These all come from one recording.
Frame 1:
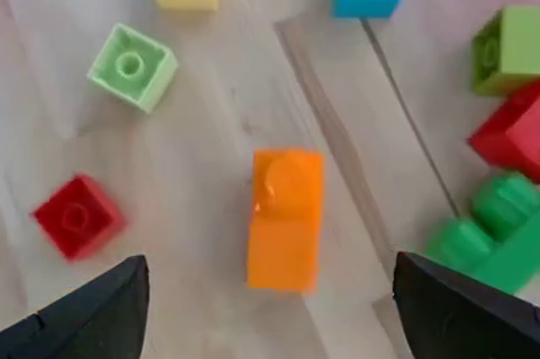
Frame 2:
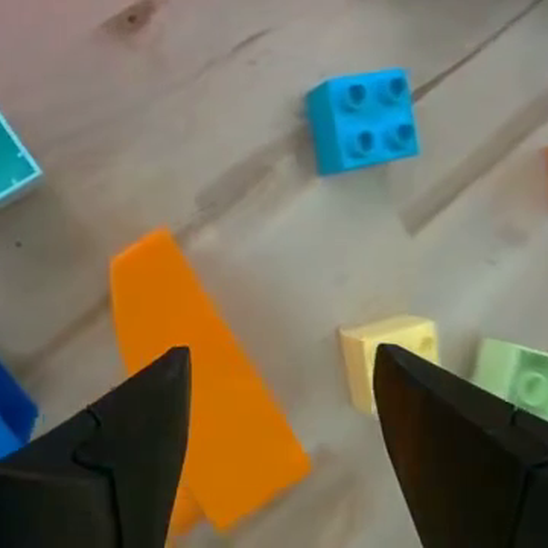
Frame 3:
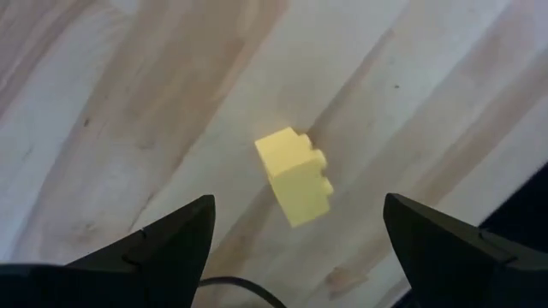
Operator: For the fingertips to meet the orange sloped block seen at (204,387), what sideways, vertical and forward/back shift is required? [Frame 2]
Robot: 2.2 cm left / 2.9 cm down / 3.6 cm forward
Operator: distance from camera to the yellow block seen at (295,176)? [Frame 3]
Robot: 11.3 cm
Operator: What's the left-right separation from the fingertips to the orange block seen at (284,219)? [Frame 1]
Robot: 0.8 cm right
